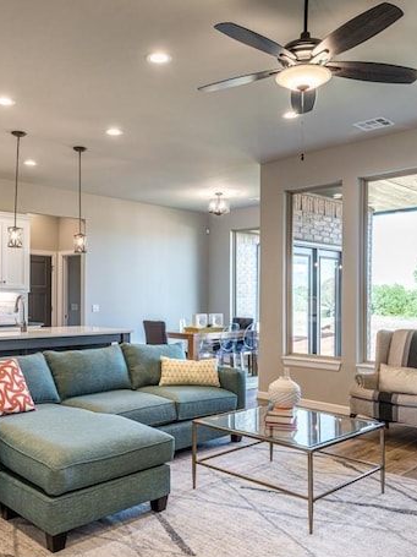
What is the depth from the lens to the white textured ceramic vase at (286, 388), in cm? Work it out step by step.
Edges: (285, 368), (285, 408)
True size across the view: about 27.2 cm
Size in the image = 408 - 368 = 40 px
Focal length: about 510 px
Distance = focal length * true size / size in the image = 510 * 27.2 / 40 = 346.8 cm
